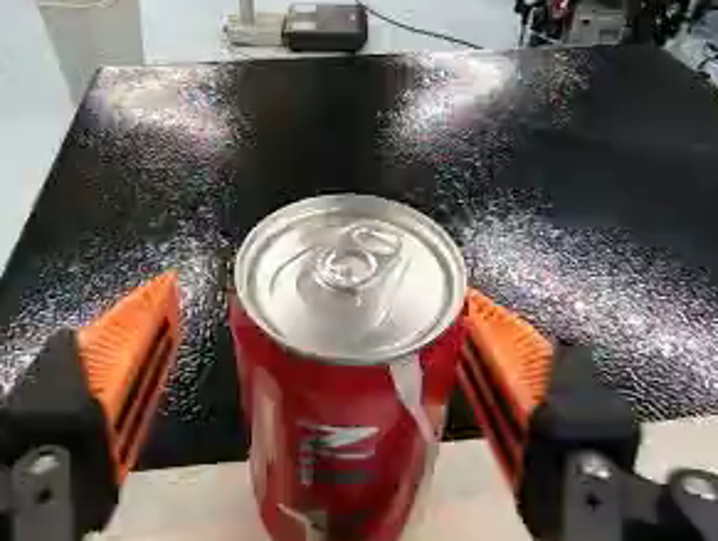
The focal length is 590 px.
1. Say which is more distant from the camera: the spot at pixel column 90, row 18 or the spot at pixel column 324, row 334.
spot at pixel column 90, row 18
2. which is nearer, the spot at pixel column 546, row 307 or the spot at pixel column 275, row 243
spot at pixel column 275, row 243
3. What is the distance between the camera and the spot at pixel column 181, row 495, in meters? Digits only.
0.209
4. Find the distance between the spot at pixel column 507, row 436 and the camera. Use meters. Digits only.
0.157
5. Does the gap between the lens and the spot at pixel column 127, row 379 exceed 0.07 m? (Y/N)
Y
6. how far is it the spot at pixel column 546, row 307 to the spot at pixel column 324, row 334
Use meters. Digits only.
0.168
